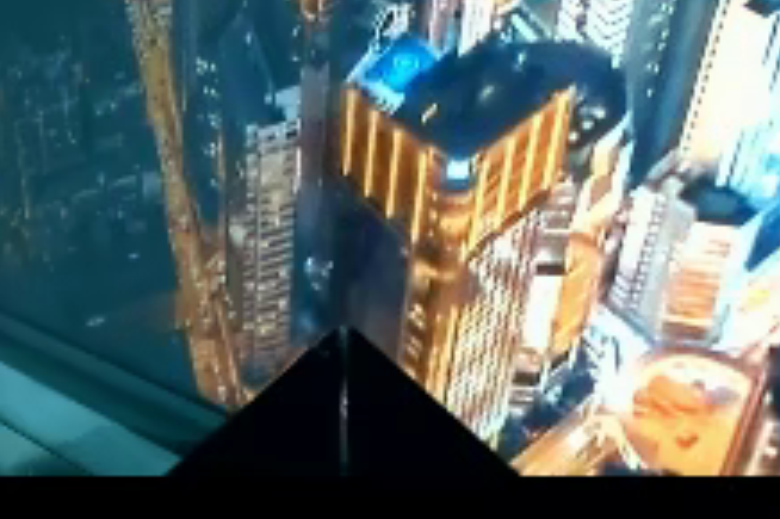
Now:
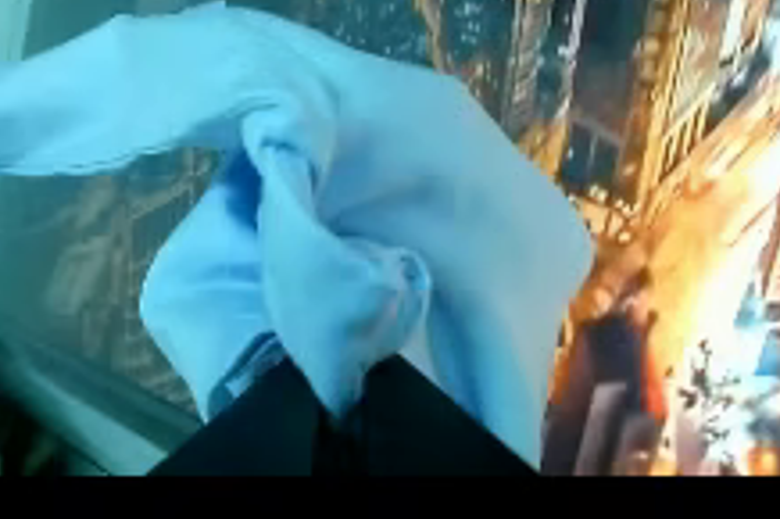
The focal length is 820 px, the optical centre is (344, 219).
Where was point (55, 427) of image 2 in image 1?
out of view
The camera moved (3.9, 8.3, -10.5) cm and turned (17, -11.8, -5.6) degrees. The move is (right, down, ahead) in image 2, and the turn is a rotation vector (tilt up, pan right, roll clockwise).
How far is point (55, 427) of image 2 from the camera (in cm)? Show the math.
In image 1: out of view, so can't triangulate
Depth by eye ≈ 72.9 cm
